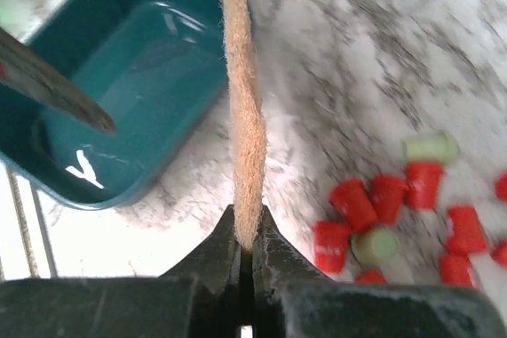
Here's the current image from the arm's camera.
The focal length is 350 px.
Operator: Do you know how wide the red pod near 347,197 is, in millimeters? Roughly is fine. Return JSON.
Robot: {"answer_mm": 27}
Operator: Longest side of the red pod near 347,197 — how long, in millimeters? Roughly is fine. Return JSON.
Robot: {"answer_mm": 45}
